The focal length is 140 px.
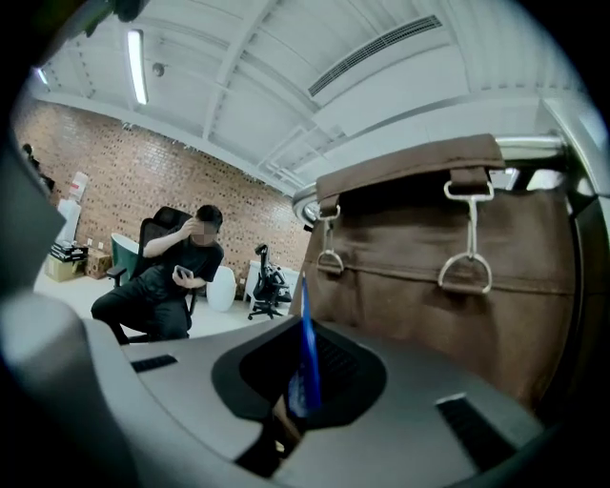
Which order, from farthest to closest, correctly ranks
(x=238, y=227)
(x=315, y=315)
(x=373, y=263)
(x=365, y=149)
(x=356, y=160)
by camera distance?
1. (x=238, y=227)
2. (x=356, y=160)
3. (x=365, y=149)
4. (x=315, y=315)
5. (x=373, y=263)

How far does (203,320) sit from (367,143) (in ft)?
10.954

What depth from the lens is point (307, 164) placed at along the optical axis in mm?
2433

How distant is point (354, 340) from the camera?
0.068 meters

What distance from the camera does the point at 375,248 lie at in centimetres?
11.0

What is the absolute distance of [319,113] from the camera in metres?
1.297

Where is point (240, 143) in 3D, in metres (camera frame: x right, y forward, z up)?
(-1.197, 2.271, 1.890)

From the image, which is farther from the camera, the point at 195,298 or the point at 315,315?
the point at 195,298

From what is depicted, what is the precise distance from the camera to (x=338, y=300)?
127 millimetres

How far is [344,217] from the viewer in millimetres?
133

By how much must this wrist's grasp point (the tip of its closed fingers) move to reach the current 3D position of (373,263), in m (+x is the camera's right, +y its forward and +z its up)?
(0.062, 0.002, 0.037)

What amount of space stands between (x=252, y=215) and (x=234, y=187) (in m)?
0.651

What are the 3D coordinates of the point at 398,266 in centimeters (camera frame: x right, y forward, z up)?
(6.8, 9.2, -1.6)

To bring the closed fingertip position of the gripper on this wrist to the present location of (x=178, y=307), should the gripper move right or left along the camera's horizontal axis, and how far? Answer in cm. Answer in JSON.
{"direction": "left", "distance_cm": 80.9}

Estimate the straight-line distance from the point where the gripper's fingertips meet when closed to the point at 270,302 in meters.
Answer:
2.141

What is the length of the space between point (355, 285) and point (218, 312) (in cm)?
240.6

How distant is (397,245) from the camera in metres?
0.096

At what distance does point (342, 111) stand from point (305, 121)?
28.71 inches

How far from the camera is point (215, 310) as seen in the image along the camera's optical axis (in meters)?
1.889

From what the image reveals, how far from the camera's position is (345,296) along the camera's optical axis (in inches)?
4.84

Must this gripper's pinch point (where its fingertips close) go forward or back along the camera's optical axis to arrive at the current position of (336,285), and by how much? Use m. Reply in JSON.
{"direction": "forward", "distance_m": 0.027}

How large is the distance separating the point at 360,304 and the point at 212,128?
324.3 cm

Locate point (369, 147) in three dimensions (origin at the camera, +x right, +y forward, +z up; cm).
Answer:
(98.3, 184.4, 146.3)

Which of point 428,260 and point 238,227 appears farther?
point 238,227

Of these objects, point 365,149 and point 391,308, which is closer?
point 391,308

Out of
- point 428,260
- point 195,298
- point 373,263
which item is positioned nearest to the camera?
point 428,260

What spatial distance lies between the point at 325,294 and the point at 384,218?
0.297 ft
